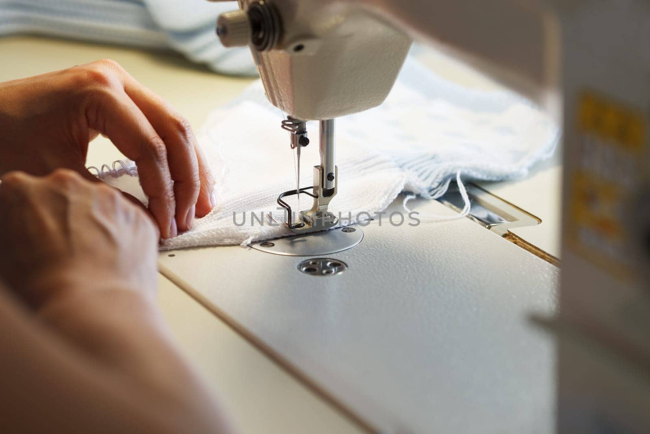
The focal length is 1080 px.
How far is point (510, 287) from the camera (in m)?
0.458
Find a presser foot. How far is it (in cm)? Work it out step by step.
Location: (308, 217)
Edges: (278, 198), (331, 227)
Size in pixels = √((331 - 278)² + (227 - 198)²) = 60 px
Actual size ≈ 2.9 cm
Depth = focal length × actual size / size in pixels = 1080 × 2.9 / 60 = 52.2 cm
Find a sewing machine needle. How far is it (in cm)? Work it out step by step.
Location: (297, 175)
Edges: (297, 146), (298, 212)
Size in pixels = √((298 - 297)² + (212 - 146)²) = 66 px
Actual size ≈ 3.1 cm
Depth = focal length × actual size / size in pixels = 1080 × 3.1 / 66 = 50.7 cm
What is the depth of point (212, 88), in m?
0.695
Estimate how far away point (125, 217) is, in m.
0.397
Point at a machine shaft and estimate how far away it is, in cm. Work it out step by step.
Location: (328, 156)
Edges: (327, 120), (329, 195)
Size in pixels = √((329 - 327)² + (195 - 120)²) = 75 px
Actual size ≈ 3.4 cm
Depth = focal length × actual size / size in pixels = 1080 × 3.4 / 75 = 49.0 cm
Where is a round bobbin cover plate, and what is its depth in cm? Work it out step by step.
Location: (313, 243)
Edges: (253, 248), (362, 237)
Size in pixels = √((362 - 253)² + (248 - 237)²) = 110 px
Actual size ≈ 5.0 cm
Depth = focal length × actual size / size in pixels = 1080 × 5.0 / 110 = 49.1 cm
